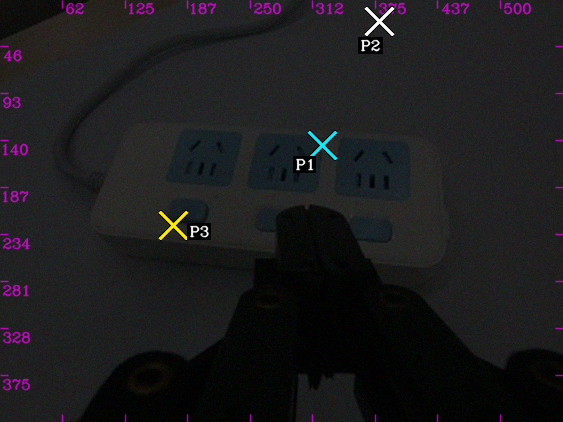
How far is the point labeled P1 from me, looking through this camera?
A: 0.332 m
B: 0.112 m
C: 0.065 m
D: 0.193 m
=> D
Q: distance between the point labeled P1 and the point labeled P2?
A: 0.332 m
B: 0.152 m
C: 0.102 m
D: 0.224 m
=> B
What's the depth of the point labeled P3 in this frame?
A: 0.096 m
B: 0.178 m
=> B
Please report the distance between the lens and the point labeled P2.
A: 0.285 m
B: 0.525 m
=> A
